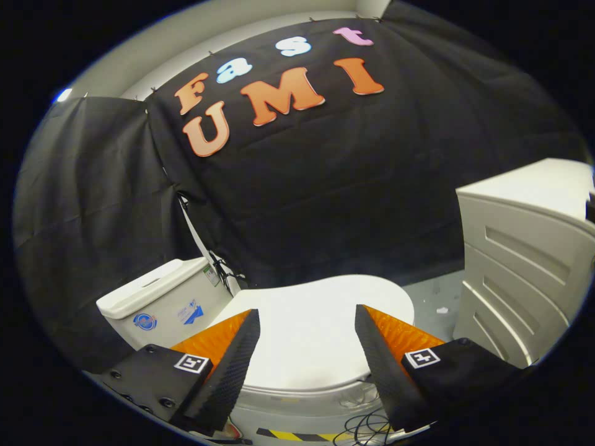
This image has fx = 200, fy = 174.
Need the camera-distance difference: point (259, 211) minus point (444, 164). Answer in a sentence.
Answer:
Compared with point (444, 164), point (259, 211) is farther from the lens by 234 millimeters.
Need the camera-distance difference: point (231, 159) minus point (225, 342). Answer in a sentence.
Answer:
Compared with point (225, 342), point (231, 159) is farther from the lens by 649 millimeters.
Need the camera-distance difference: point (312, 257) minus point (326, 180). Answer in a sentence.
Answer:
Compared with point (326, 180), point (312, 257) is farther from the lens by 117 millimeters.
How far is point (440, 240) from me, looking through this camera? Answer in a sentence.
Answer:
The depth of point (440, 240) is 638 millimeters.
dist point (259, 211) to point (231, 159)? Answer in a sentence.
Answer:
The vector from point (259, 211) to point (231, 159) has a length of 268 millimeters.
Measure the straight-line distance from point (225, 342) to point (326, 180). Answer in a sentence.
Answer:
From point (225, 342) to point (326, 180) it is 651 millimeters.
